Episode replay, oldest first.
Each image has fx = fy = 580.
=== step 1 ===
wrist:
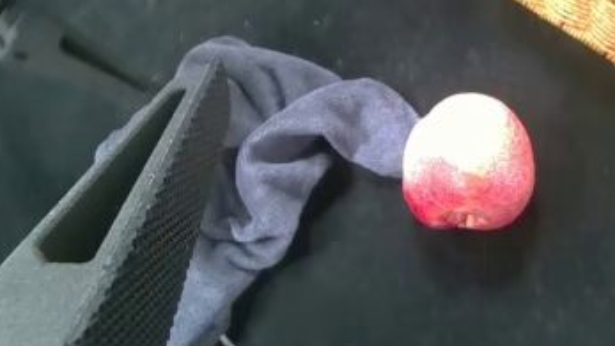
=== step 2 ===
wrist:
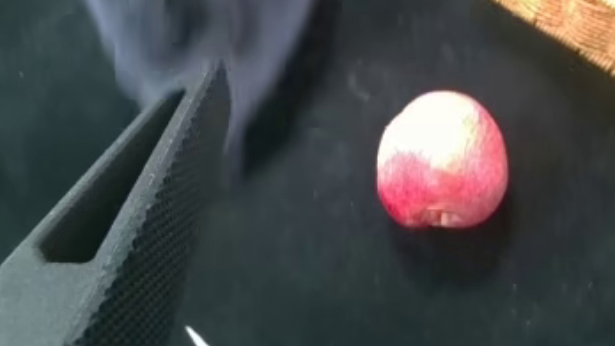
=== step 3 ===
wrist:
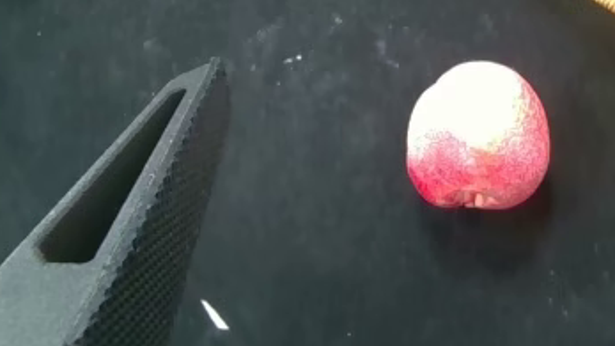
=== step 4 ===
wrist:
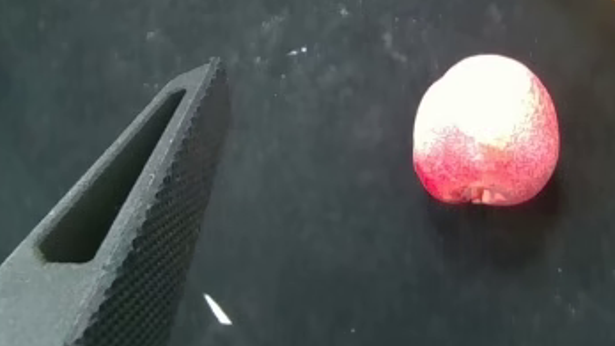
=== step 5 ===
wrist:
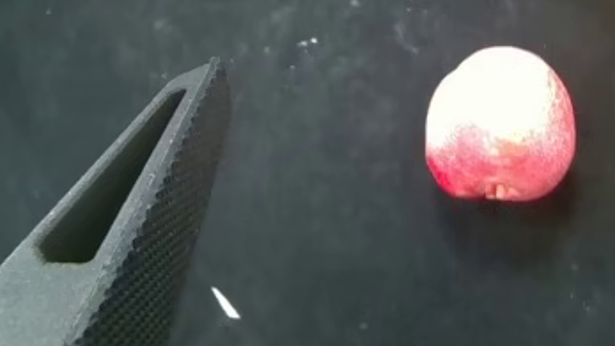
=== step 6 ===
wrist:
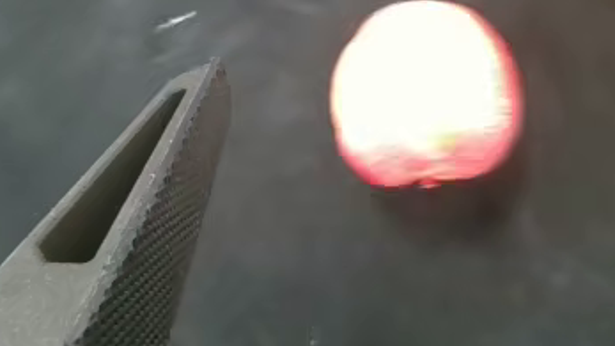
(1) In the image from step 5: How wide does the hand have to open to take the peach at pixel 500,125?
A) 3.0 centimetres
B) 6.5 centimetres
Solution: B)
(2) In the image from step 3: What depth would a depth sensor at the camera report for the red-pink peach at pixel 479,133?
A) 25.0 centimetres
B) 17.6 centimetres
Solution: A)
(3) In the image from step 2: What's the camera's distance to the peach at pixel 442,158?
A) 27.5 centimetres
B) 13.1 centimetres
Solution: A)
